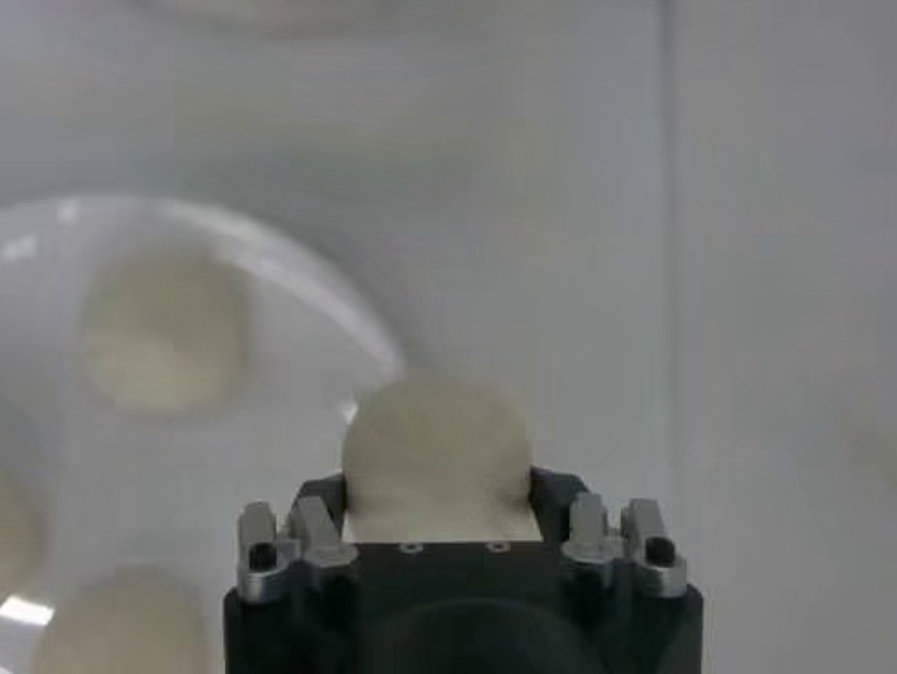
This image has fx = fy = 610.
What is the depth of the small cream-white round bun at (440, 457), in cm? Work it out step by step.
Physical size ~ 7.0 cm
Endpoints: (343, 460), (529, 456)
Size in pixels = sqrt((529 - 343)**2 + (460 - 456)**2) = 186 px
Depth = focal length * physical size / size in pixels = 610 * 7.0 / 186 = 23.0 cm
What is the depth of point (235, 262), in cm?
32.2
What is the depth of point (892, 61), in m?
0.529
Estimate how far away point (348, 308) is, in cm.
33.8
